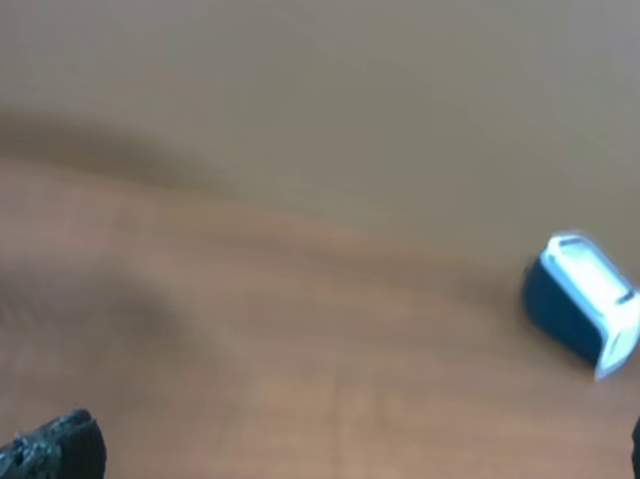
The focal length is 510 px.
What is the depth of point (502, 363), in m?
0.46
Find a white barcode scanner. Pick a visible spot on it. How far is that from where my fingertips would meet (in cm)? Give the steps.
Where the fingertips would meet: pixel (366, 437), depth ≈ 9.5 cm
White barcode scanner: pixel (585, 305), depth ≈ 48.8 cm
Forward = object depth − fingertip depth = 48.8 − 9.5 = 39.3 cm
Right of the fingertips ≈ 20.6 cm
Down from the fingertips ≈ 1.3 cm
Straight-line distance = √(forward² + right² + down²) = √(39.3² + 20.6² + 1.3²) = 44.4 cm
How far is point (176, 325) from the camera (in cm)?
38.6
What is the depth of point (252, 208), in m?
0.60
